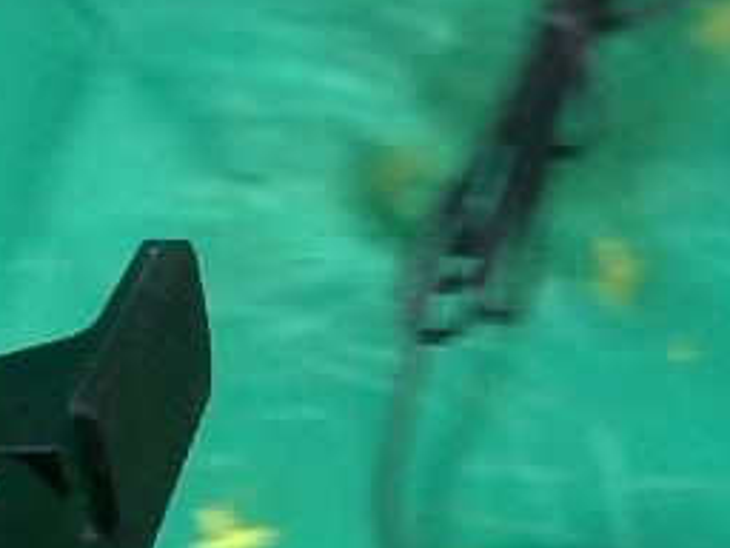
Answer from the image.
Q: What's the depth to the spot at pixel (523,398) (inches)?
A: About 10.7 inches.
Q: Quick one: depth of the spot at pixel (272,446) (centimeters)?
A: About 26.6 centimeters.
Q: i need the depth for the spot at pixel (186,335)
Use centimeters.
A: About 14.3 centimeters.
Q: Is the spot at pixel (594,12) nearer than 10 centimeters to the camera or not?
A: No.
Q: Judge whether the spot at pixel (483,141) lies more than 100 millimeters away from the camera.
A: Yes.
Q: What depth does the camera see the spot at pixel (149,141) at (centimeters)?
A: About 24.2 centimeters.
